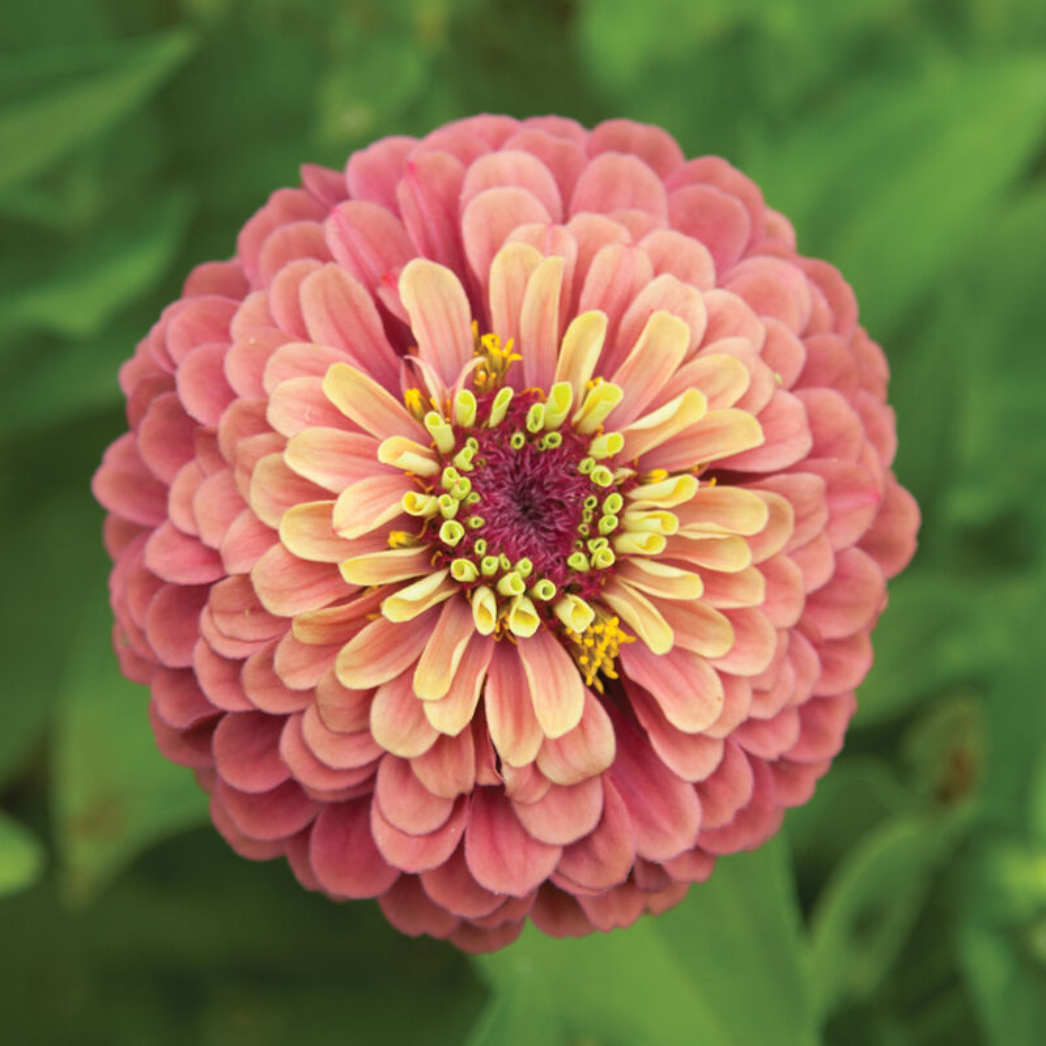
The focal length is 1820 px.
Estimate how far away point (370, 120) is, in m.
0.272
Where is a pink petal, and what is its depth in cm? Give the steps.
Position in the image: (654, 798)
Endpoints: (616, 715), (679, 853)
Size in the image = √((679 - 616)² + (853 - 715)²) = 152 px
Actual size ≈ 1.5 cm
Depth = focal length × actual size / size in the image = 1820 × 1.5 / 152 = 18.0 cm
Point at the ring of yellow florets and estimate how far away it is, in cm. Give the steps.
Position in the image: (532, 507)
Endpoints: (477, 337), (600, 688)
Size in the image = √((600 - 477)² + (688 - 337)²) = 372 px
Actual size ≈ 3.9 cm
Depth = focal length × actual size / size in the image = 1820 × 3.9 / 372 = 19.1 cm
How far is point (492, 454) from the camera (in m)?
0.196
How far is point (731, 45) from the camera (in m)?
0.277
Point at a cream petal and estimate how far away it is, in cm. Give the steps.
Position in the image: (541, 323)
Endpoints: (535, 387), (547, 258)
Size in the image = √((547 - 535)² + (387 - 258)²) = 130 px
Actual size ≈ 1.4 cm
Depth = focal length × actual size / size in the image = 1820 × 1.4 / 130 = 19.6 cm
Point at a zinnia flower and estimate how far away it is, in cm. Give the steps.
Position in the image: (506, 528)
Endpoints: (356, 894), (657, 130)
Size in the image = √((657 - 356)² + (894 - 130)²) = 821 px
Actual size ≈ 8.5 cm
Depth = focal length × actual size / size in the image = 1820 × 8.5 / 821 = 18.8 cm
